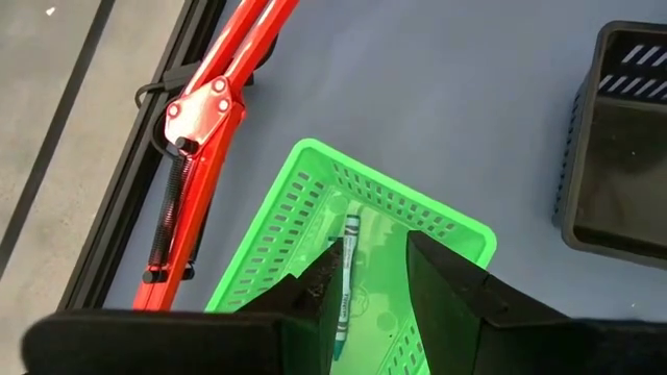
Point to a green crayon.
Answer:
(344, 273)

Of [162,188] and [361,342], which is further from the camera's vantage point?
[162,188]

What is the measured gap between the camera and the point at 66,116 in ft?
3.962

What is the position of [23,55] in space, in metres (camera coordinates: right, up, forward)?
(-1.173, 0.508, 1.254)

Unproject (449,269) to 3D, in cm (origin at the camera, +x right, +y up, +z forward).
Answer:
(2.6, -1.8, 7.8)

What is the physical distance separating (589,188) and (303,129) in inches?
7.41

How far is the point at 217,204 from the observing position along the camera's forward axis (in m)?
0.256

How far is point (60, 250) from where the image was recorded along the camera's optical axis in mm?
1154

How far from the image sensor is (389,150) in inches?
9.20

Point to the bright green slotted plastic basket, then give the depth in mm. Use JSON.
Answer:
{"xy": [273, 234], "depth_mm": 204}

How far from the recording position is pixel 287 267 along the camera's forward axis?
0.235m

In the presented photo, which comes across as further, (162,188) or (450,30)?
(162,188)

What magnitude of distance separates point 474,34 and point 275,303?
23.8 cm

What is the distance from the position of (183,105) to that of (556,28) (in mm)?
247

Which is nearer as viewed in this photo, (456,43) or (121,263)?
(456,43)

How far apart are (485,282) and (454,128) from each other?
0.174m

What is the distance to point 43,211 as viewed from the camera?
1.191 m

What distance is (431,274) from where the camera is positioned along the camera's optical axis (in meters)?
0.080

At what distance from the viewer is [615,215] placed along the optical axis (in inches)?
7.77
